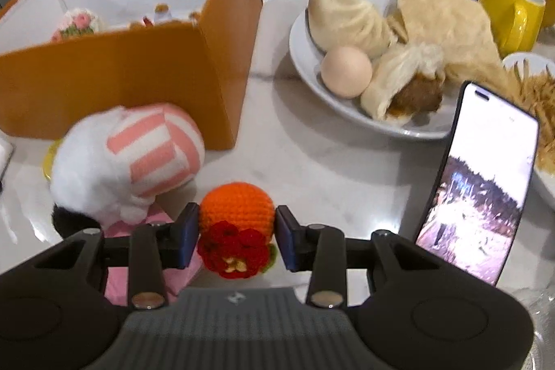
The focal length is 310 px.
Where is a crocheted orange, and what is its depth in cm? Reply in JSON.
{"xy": [238, 213], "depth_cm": 12.7}
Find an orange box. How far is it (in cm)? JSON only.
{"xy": [34, 86], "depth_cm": 20.1}
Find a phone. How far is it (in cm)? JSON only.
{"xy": [470, 220], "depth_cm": 14.1}
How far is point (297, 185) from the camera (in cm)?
21.3
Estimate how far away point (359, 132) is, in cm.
23.0
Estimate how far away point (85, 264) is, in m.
0.067
